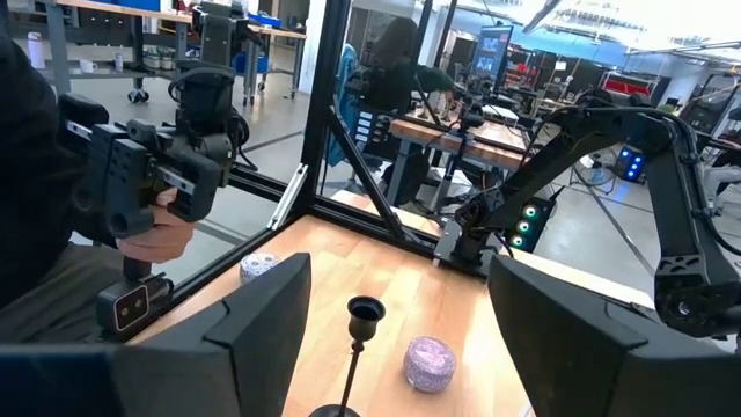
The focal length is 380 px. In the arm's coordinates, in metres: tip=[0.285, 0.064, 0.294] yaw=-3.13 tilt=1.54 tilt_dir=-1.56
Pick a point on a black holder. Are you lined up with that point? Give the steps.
Black holder: at (366, 308)
Going straight down, the gripper lands: below the picture
Gap right in the picture ~ 0.016 m
Gap up in the picture ~ 0.169 m
Picture right, in the arm's axes = (cos(yaw), sin(yaw)) = (cos(-3.13), sin(-3.13)) = (-1.000, -0.012)
Picture up, in the arm's axes = (-sin(yaw), cos(yaw)) = (0.012, -1.000)
Move = gap right * picture right + gap up * picture up = 0.016 * (-1.000, -0.012) + 0.169 * (0.012, -1.000) = (-0.014, -0.169) m
Target = tip + move = (0.285, 0.064) + (-0.014, -0.169) = (0.271, -0.105) m
Length of the move = sqrt((-0.014)**2 + (-0.169)**2) = 0.170 m
Lined up (within 0.02 m)? 0.170 >= 0.02, so no
